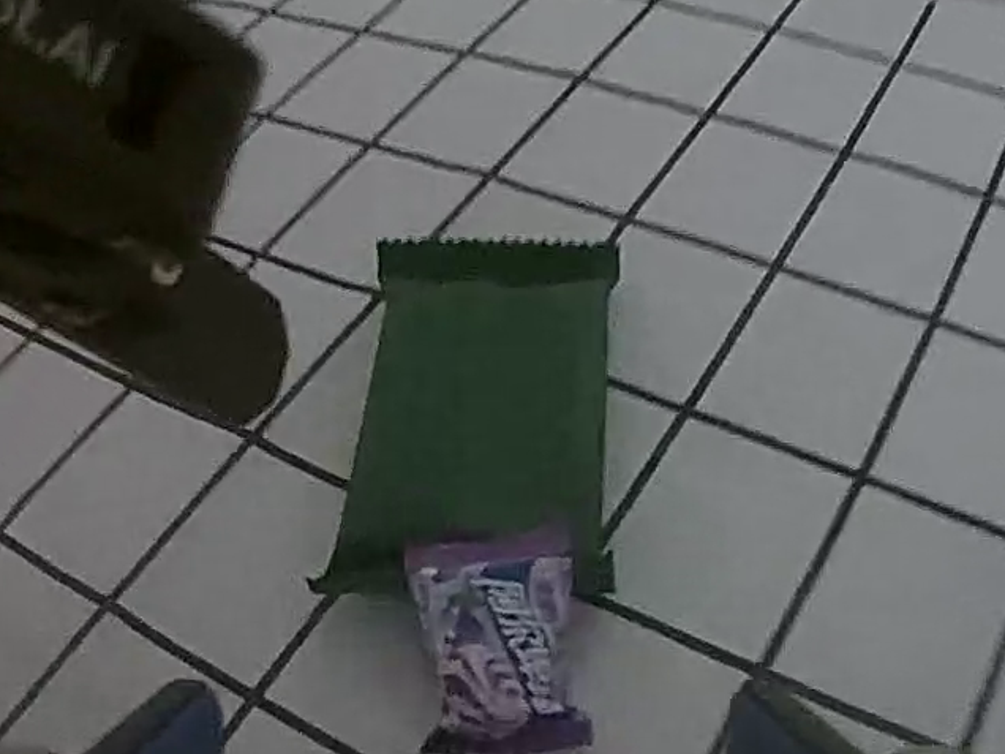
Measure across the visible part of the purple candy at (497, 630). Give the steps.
Real size ≈ 3.6 cm
Opposite edges: (486, 543), (513, 753)
Size in pixels = √((513 − 486)² + (753 − 543)²) = 212 px
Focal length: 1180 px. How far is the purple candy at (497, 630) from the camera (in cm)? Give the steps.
Depth = focal length × real size / size in pixels = 1180 × 3.6 / 212 = 20.0 cm
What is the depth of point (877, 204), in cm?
26.6
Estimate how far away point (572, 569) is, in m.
0.207
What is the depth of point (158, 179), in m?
0.090
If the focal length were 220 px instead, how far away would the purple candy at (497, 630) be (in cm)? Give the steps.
Depth = focal length × real size / size in pixels = 220 × 3.6 / 212 = 3.7 cm
